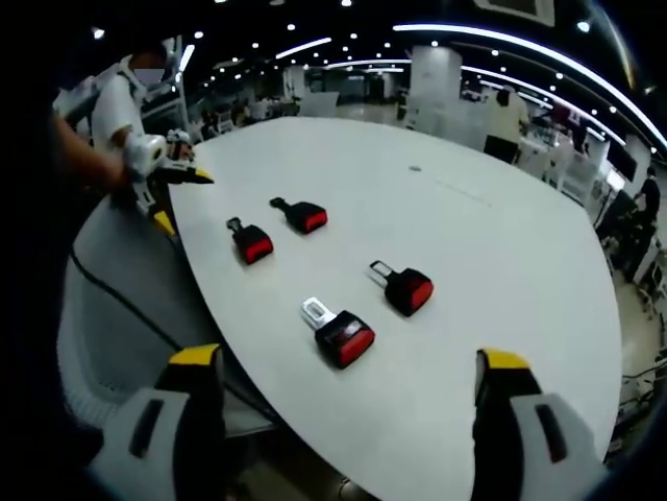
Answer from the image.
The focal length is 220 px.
What is the depth value of the spot at (x=378, y=200)? No need to be exact. Tell me briefly.
I'd estimate 448 mm.

How far is the spot at (x=522, y=199) from me, looking through this camera? No need to be exact. Tell me briefly.
The camera is 485 mm from the spot at (x=522, y=199).

The spot at (x=378, y=200) is how far from the spot at (x=386, y=95)? No need to be exact. Tell me briefly.
Around 4474 mm, point to point.

Please compute the straight-line distance between the spot at (x=490, y=164) and the spot at (x=522, y=199). No need to be exact. Tell me briefly.
Estimated: 315 mm.

Work out how far the spot at (x=338, y=246) is from the camera's viewpoint. No need to be exact. Tell me briefly.
343 mm, roughly.

Give me the depth of the spot at (x=371, y=339). No need to be exact. Tell me briefly.
218 mm, roughly.

For this image, determine the depth of the spot at (x=386, y=95). No need to be exact. Tell me briefly.
3552 mm from the camera.

